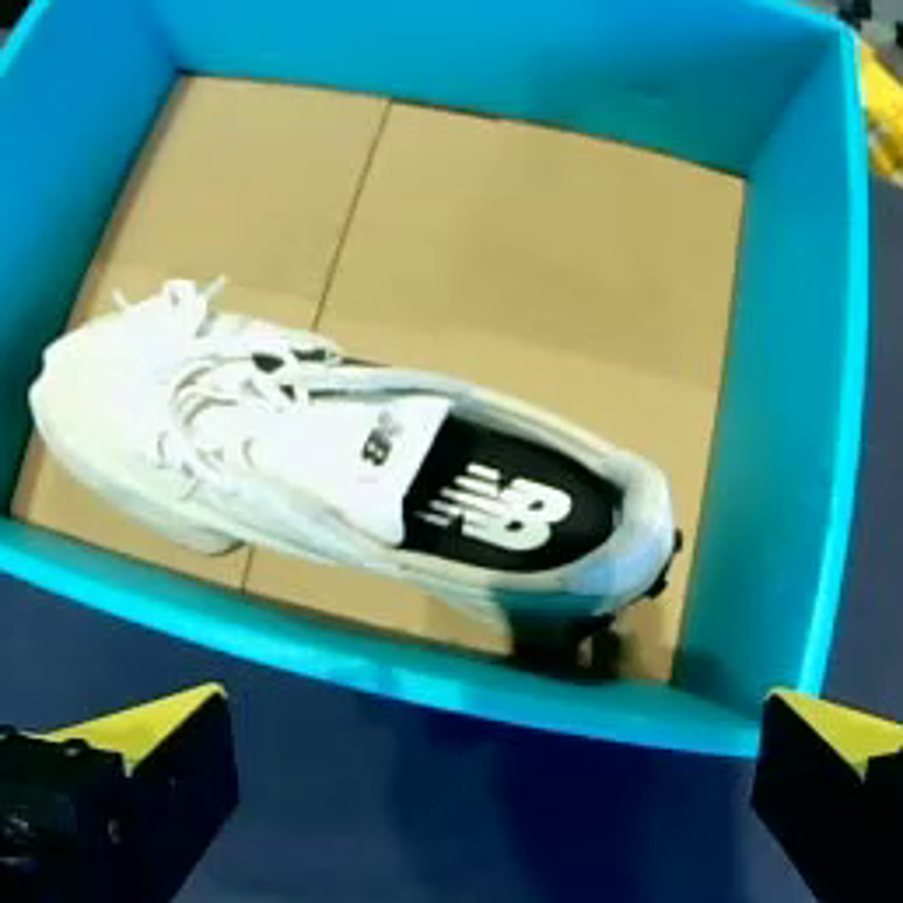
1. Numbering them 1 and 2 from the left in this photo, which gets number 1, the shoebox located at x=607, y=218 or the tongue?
the tongue
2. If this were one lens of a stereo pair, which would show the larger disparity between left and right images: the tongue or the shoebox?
the tongue
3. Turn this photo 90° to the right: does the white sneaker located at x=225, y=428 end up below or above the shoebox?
above
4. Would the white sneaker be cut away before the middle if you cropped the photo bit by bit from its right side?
no
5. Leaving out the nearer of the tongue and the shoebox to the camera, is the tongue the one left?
no
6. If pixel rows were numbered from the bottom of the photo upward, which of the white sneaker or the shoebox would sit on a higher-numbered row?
the shoebox
